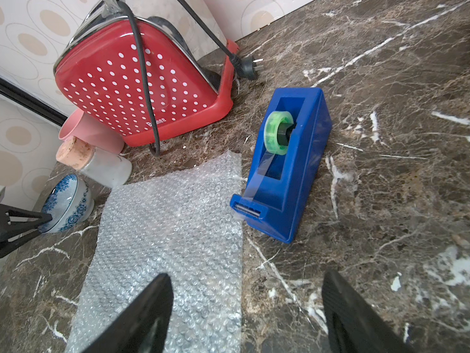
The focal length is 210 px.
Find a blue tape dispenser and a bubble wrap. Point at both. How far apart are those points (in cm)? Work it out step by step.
Blue tape dispenser: at (282, 164), depth ≈ 22.4 cm
Bubble wrap: at (170, 229), depth ≈ 32.9 cm
Difference across the image ≈ 18.2 cm
Depth difference = 32.9 − 22.4 = 10.5 cm
Distance = √(difference across the image² + depth difference²) = √(18.2² + 10.5²) = 21.0 cm
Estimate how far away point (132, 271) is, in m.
0.328
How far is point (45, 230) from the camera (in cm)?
41.0
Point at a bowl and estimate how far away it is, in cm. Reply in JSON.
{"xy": [69, 203], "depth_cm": 41.8}
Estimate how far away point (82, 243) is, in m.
0.425
